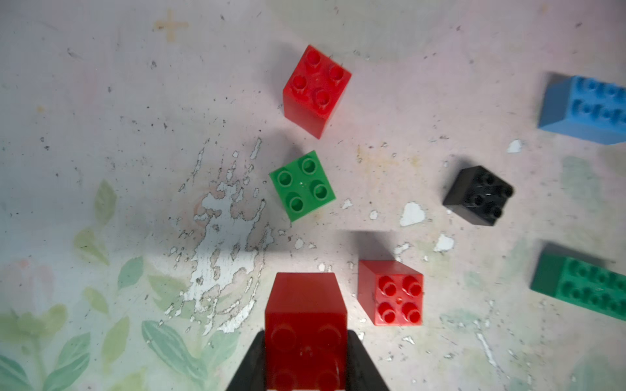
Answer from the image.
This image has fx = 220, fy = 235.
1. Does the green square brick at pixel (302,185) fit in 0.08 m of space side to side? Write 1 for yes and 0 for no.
1
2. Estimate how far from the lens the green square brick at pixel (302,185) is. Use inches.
5.3 in
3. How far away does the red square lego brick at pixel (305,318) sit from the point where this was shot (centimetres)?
8.3 cm
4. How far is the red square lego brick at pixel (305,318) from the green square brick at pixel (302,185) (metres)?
0.074 m
